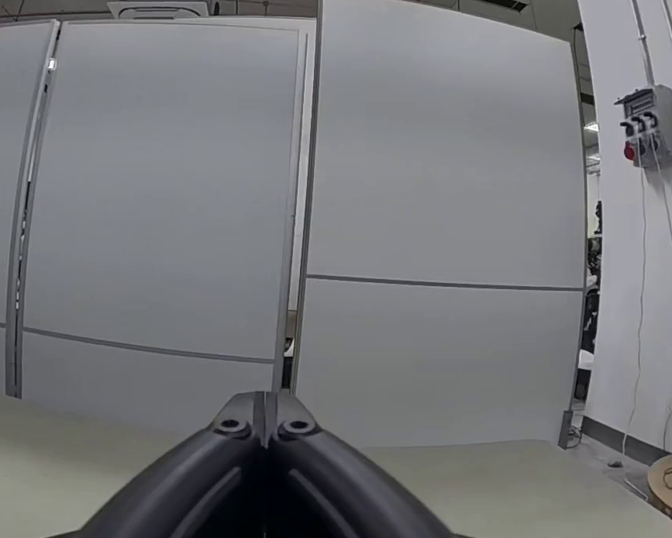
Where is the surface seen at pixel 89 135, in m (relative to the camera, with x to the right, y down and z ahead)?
(-0.880, -0.472, 1.361)

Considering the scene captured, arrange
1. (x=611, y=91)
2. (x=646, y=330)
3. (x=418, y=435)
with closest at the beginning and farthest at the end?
1. (x=418, y=435)
2. (x=646, y=330)
3. (x=611, y=91)

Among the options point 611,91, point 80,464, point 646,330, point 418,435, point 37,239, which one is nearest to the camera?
point 80,464

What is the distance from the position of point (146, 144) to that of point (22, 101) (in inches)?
22.16

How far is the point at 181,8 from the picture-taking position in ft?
11.91

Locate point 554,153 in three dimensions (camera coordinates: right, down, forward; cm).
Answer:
(92.1, -44.9, 166.6)

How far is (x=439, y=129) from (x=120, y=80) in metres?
1.21

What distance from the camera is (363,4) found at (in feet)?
4.97

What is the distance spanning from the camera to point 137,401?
1408mm

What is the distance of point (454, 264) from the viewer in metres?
1.58

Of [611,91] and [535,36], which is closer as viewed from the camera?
[535,36]

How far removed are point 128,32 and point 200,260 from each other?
3.041 feet

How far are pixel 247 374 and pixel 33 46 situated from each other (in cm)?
152.3

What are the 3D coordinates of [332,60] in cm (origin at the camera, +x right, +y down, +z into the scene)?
(0.6, -75.6, 149.5)

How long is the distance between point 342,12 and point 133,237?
3.769 feet

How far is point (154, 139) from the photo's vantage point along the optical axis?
1.40 metres

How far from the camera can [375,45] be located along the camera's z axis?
4.998 ft

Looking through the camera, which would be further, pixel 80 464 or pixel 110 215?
pixel 110 215

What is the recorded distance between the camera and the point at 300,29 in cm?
150.4

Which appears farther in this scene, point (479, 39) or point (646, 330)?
point (646, 330)

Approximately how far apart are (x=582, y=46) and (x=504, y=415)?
817.5 centimetres

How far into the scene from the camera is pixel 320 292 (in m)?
1.50

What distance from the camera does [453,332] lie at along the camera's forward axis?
158.4 centimetres
